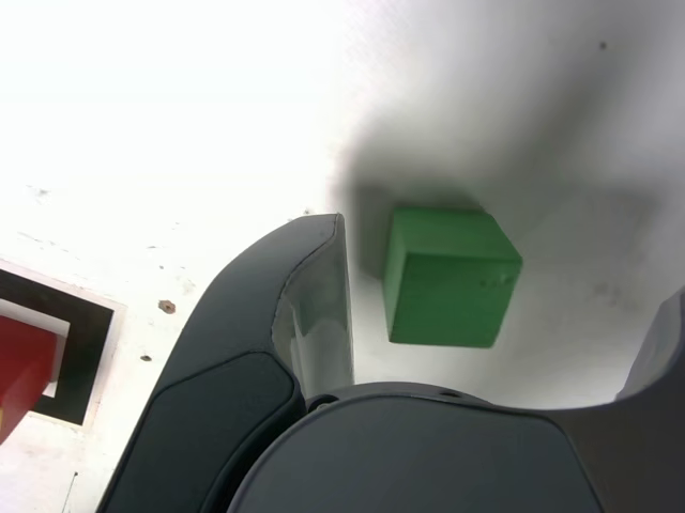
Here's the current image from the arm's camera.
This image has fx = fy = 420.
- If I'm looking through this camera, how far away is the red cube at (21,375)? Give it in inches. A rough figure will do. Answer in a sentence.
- The red cube at (21,375) is at a depth of 7in.
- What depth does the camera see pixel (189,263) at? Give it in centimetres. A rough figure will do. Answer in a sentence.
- Along the camera's viewing axis, pixel (189,263) is 19cm out.
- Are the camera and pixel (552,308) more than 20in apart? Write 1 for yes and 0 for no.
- 0
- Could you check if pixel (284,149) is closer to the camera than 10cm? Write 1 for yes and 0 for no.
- 0
